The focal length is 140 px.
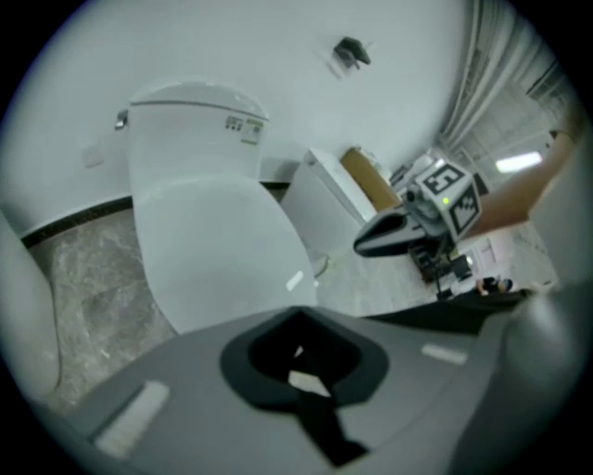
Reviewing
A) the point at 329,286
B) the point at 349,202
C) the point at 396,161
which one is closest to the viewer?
the point at 349,202

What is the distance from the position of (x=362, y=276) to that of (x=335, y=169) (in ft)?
3.457

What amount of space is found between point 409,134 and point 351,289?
241.4cm

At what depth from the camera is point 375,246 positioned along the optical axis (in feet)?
0.595

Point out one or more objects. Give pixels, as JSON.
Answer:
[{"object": "toilet lid", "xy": [218, 251]}]

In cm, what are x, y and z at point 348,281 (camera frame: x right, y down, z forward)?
(44.4, 38.8, 118.0)

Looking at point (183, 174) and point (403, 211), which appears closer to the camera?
point (403, 211)

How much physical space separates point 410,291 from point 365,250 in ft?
9.122

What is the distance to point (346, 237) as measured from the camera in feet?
2.826

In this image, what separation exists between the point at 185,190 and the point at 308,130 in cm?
86.0

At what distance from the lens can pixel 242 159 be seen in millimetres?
389

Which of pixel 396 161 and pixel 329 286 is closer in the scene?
pixel 329 286

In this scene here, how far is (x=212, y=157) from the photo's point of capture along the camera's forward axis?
323 millimetres

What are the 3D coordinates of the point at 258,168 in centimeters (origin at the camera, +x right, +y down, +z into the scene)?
(-14.3, -24.4, 44.7)

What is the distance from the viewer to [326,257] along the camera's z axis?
1153mm

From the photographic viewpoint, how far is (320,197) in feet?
2.740

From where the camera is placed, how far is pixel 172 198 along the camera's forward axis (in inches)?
9.90

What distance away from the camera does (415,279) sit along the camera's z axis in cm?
250.4
